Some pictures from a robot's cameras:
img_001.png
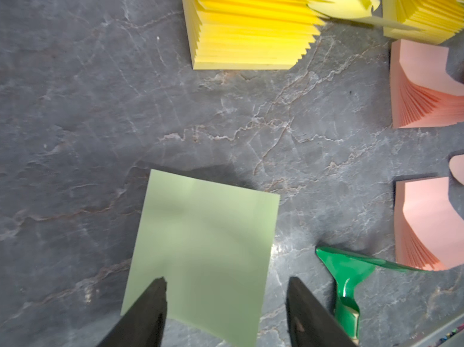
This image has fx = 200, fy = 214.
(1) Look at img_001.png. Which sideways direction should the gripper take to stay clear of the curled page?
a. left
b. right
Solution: a
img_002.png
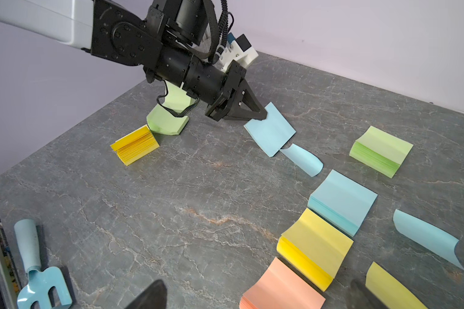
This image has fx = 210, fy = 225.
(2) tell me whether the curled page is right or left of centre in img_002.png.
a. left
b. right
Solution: b
